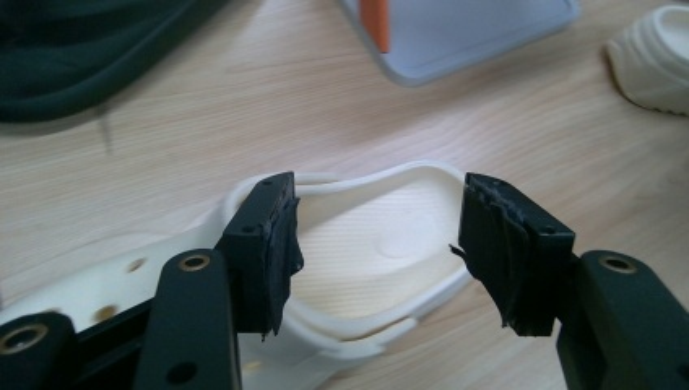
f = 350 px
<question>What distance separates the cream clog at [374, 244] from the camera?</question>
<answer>The range from the camera to the cream clog at [374, 244] is 24cm.</answer>
